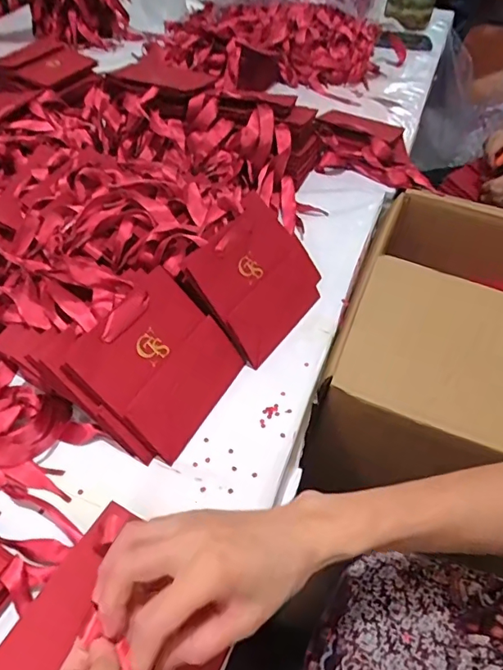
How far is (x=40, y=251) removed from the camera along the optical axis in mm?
558

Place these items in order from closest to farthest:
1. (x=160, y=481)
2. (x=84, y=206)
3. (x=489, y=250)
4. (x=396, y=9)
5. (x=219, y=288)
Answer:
(x=160, y=481), (x=219, y=288), (x=84, y=206), (x=489, y=250), (x=396, y=9)

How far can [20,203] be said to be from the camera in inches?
21.97

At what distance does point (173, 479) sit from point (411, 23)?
4.379 ft

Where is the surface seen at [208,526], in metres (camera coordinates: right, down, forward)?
(-0.027, 0.121, 0.312)

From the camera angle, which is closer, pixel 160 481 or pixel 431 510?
pixel 431 510

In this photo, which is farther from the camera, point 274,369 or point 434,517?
point 274,369

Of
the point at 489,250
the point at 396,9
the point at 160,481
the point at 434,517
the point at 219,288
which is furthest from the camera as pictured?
the point at 396,9

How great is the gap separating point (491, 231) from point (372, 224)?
6.90 inches

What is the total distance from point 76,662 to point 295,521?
162mm

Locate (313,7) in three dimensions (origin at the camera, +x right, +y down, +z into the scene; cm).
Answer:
(13.3, -70.3, 105.7)

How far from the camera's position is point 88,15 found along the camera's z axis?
1.062m

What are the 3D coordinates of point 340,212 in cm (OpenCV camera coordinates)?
(12.7, -17.5, 70.4)

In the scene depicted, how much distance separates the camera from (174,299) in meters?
0.494

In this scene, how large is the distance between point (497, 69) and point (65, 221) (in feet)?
7.100

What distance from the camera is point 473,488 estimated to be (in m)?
0.366

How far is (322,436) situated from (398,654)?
0.213m

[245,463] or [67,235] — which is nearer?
[245,463]

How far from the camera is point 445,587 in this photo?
19.22 inches

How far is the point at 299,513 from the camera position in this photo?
1.113ft

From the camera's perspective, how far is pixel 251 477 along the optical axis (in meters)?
0.450

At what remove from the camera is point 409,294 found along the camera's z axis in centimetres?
61.1

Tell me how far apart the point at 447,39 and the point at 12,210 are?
49.17 inches
